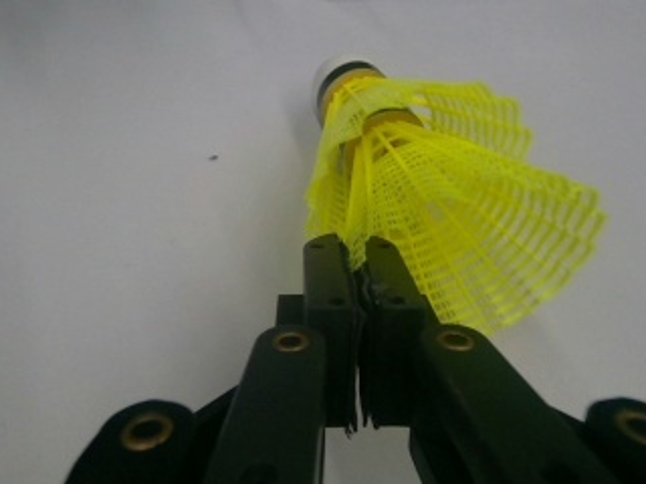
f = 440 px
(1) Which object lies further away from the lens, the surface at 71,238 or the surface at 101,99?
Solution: the surface at 101,99
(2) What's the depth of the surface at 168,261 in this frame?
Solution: 12.8 cm
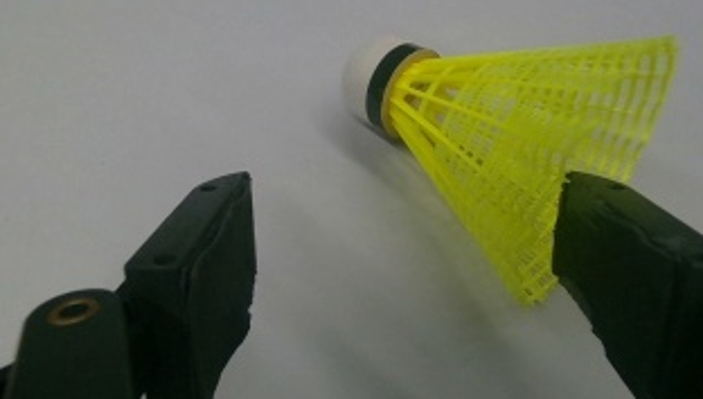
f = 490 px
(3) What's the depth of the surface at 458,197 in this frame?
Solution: 11.8 cm
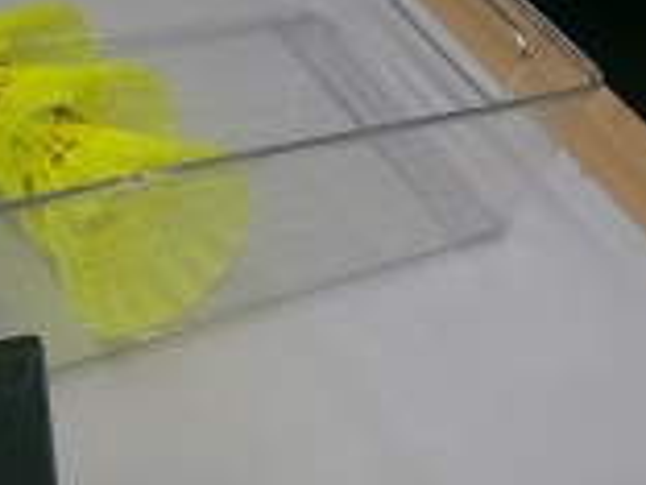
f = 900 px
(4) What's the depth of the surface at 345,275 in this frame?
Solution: 32.5 cm
